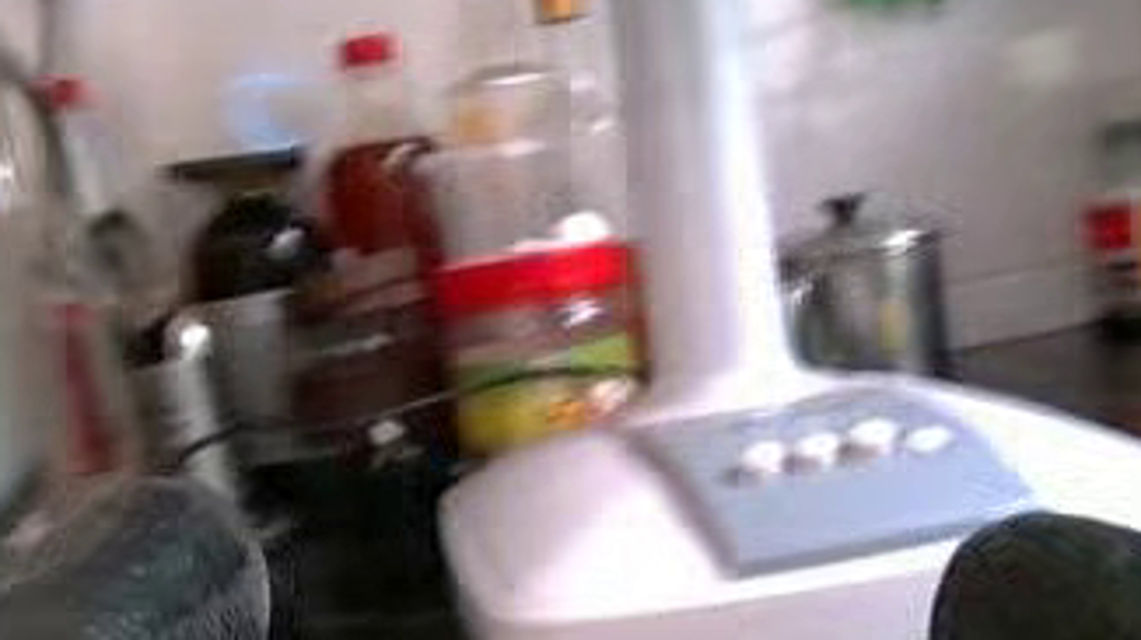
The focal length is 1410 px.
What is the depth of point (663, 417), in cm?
50.2
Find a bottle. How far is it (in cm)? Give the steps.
Location: (379, 211)
Endpoints: (368, 37), (382, 253)
Span in the image = sqrt((382 - 368)^2 + (253 - 37)^2) = 216 px
Physical span ≈ 12.1 cm
Depth = focal length * physical span / span in the image = 1410 * 12.1 / 216 = 79.0 cm
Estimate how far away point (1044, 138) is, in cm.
95.2
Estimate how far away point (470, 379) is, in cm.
67.4
